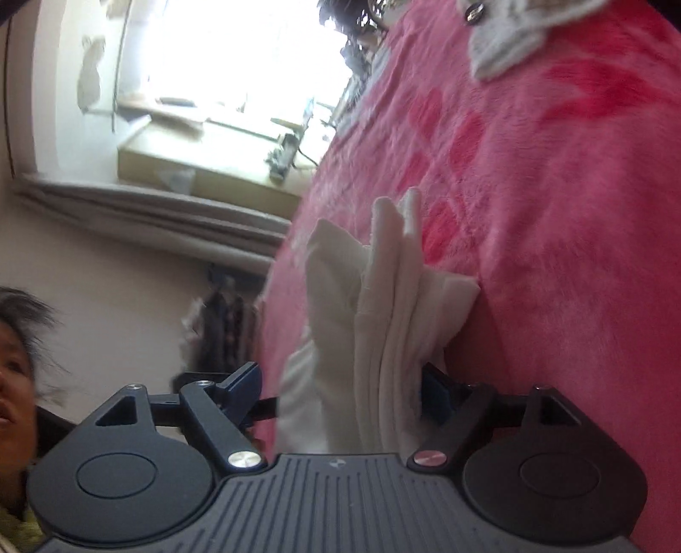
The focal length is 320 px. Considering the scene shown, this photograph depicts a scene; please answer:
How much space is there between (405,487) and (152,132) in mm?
2685

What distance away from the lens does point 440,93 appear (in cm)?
23.0

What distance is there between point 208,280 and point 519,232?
6.363 ft

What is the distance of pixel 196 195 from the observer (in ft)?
6.31

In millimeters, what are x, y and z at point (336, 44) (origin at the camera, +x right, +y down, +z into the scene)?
(-59, -2255, 2238)

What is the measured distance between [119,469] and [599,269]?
14.9cm

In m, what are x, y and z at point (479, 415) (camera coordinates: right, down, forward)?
(0.037, 0.033, 0.076)

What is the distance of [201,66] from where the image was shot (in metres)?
2.24

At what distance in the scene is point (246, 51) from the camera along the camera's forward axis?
2214mm

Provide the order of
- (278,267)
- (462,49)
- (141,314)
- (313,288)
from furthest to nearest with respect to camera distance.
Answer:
1. (141,314)
2. (278,267)
3. (462,49)
4. (313,288)

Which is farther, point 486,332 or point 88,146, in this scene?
point 88,146

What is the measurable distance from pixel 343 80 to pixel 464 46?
295.1 centimetres

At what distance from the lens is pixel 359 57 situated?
5.327ft

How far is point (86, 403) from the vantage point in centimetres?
112.9

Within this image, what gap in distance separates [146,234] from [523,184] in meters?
1.94

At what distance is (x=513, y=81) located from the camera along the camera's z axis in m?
0.14

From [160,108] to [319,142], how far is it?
1421 millimetres

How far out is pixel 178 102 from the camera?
6.962 ft

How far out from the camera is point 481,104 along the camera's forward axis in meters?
0.17

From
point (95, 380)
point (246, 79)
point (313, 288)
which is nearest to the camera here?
point (313, 288)

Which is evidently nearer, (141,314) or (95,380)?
(95,380)

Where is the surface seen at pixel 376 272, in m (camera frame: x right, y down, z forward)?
(0.014, -0.008, 0.132)
